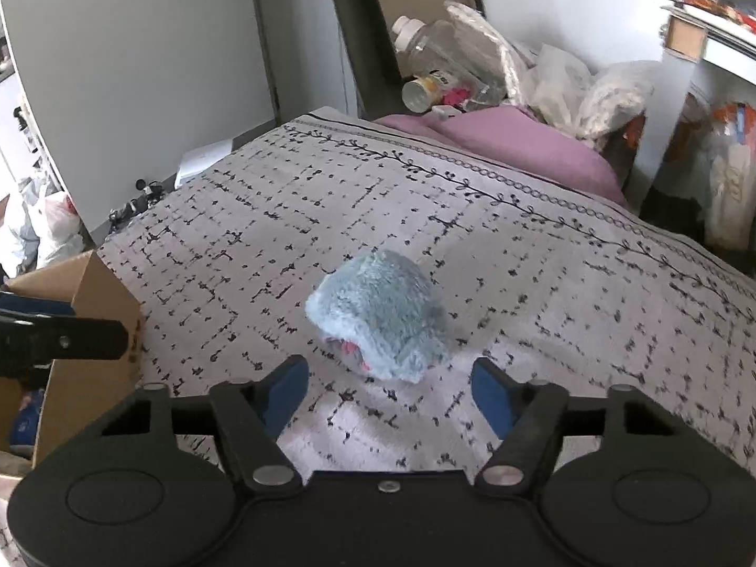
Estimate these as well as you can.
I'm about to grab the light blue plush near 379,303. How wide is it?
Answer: approx. 8.8 centimeters
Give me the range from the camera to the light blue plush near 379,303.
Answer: approx. 24.3 centimeters
